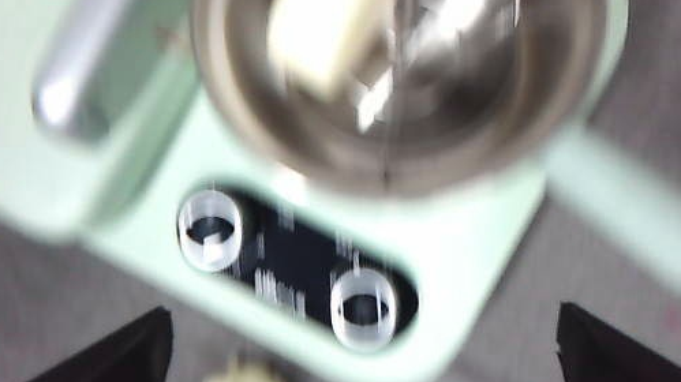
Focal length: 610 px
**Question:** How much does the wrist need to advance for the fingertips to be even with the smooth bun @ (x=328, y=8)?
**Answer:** About 14.5 cm.

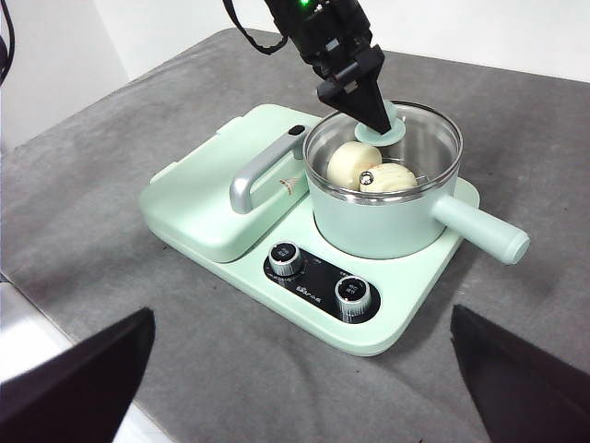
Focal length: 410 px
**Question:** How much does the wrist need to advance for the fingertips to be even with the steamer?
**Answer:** About 26.4 cm.

